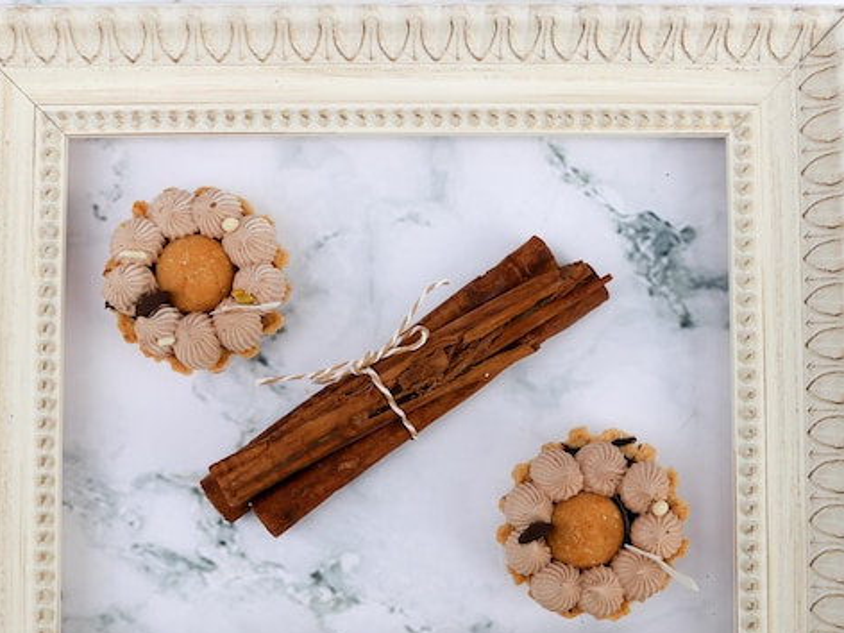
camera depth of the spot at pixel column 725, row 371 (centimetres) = 52
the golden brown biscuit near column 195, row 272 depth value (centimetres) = 49
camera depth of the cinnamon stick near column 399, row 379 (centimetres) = 51
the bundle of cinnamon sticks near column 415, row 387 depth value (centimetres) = 50
